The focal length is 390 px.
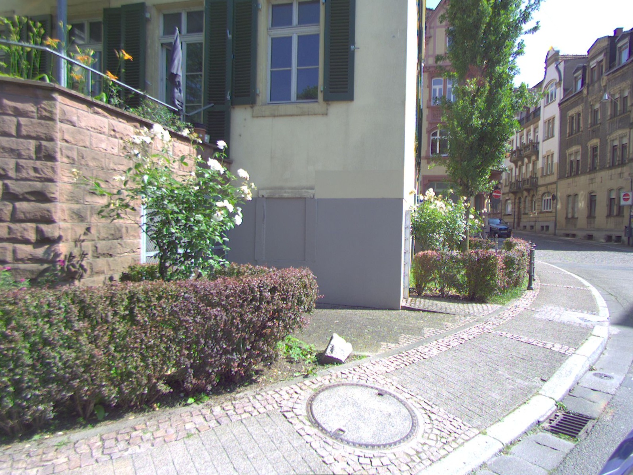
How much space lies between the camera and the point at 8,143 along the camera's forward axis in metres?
3.56

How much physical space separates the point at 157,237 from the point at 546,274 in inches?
426

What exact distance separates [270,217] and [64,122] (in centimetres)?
342

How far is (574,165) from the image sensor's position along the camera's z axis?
3447 centimetres

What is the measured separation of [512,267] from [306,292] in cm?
394

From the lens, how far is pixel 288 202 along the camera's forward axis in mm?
6621

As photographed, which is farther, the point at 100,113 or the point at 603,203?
the point at 603,203

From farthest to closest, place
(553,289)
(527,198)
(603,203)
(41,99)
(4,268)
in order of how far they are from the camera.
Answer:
(527,198)
(603,203)
(553,289)
(41,99)
(4,268)

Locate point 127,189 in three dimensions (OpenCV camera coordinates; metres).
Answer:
(-1.71, -0.42, 3.63)

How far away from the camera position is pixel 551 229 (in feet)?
120

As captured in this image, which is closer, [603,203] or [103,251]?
[103,251]

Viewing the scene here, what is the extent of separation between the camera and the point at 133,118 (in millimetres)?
4646

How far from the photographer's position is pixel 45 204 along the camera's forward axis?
12.1 ft

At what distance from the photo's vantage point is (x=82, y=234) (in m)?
3.99

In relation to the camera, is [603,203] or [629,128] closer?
[629,128]

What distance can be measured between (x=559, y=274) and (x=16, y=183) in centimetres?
1194

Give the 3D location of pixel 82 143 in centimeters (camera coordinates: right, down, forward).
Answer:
(-232, -90, 398)

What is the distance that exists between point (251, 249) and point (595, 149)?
33.4 m

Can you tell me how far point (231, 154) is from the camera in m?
6.89

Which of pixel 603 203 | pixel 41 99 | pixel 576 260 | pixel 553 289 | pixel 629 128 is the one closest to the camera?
pixel 41 99

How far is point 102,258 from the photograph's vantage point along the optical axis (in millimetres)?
4235

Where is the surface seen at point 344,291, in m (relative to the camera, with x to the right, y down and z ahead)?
(0.46, 0.85, 6.41)

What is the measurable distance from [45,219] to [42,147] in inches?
24.5
